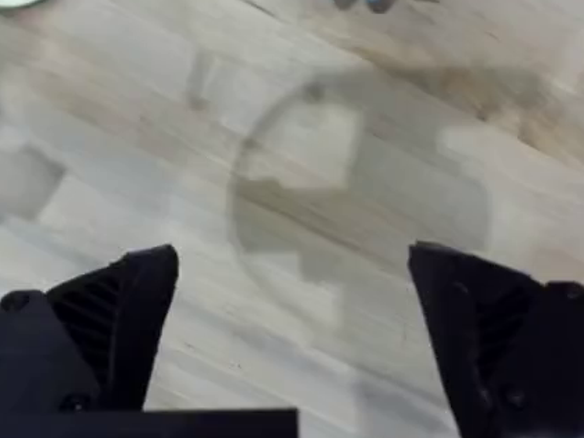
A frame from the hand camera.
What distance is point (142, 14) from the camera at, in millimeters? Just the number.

378

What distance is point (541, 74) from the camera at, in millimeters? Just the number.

376

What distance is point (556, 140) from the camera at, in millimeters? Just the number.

385

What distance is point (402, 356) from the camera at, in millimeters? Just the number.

427

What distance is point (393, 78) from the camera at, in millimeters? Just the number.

381

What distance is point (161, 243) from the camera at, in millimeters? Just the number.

415

